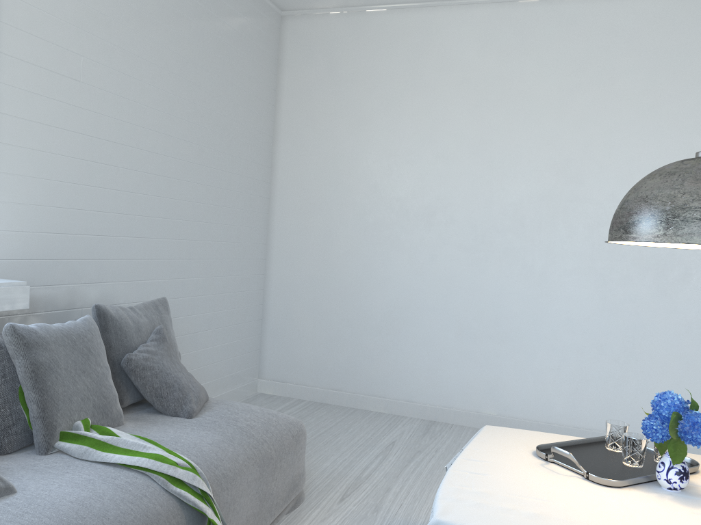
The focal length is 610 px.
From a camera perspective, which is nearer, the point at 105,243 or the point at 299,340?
the point at 105,243

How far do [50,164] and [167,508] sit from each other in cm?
206

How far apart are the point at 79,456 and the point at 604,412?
4.03 meters

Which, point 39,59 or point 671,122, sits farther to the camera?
point 671,122

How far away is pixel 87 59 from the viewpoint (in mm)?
3568

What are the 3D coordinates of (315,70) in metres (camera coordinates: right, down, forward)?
(-0.33, -1.91, 5.71)

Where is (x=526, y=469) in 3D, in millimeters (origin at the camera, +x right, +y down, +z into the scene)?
(662, 741, 2287)

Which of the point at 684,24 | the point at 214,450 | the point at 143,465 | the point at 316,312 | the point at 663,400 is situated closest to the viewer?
the point at 663,400

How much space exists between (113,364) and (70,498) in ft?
3.78

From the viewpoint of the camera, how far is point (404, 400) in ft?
18.0

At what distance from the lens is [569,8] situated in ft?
16.3

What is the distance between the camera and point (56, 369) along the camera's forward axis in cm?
270

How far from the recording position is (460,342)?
17.5ft

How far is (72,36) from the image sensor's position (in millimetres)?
3445

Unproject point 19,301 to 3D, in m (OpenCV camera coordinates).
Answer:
(-1.58, 0.13, 2.90)

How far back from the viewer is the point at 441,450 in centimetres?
461

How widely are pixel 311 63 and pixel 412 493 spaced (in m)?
3.95

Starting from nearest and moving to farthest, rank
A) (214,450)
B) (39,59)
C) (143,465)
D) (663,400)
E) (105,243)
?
1. (663,400)
2. (143,465)
3. (214,450)
4. (39,59)
5. (105,243)

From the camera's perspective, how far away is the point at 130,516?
7.31 ft

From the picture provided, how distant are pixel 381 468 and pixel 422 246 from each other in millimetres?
2066

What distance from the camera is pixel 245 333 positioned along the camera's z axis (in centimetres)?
566

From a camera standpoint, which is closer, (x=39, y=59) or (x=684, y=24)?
(x=39, y=59)

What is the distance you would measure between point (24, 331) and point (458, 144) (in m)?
3.80
